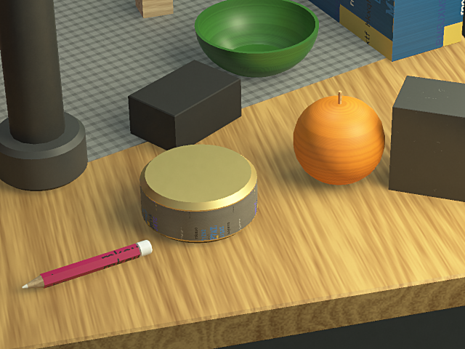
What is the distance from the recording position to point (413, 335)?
2.022m

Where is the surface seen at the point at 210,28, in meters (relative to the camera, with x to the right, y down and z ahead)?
(-0.019, -0.126, 1.256)

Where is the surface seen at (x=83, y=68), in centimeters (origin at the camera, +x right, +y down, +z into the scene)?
(-12.8, -9.1, 124.8)

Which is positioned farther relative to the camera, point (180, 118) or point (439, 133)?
point (180, 118)

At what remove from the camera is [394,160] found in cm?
106.8

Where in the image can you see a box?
(184, 105)

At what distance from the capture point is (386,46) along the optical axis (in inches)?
49.21

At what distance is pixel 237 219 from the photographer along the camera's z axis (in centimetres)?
102.8

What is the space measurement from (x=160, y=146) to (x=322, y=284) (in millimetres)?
213

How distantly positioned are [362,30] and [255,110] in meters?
0.153

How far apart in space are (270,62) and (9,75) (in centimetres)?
23.9

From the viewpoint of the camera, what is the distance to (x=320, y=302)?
3.203ft

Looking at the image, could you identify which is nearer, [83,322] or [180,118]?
[83,322]

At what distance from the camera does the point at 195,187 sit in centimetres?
102.8

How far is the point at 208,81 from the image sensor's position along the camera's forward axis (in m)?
1.153

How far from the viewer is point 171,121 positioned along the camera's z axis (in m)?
1.113

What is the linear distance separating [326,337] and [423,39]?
0.842 m

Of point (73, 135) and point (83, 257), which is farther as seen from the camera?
point (73, 135)

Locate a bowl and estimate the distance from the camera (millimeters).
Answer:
(256, 35), 1274 millimeters
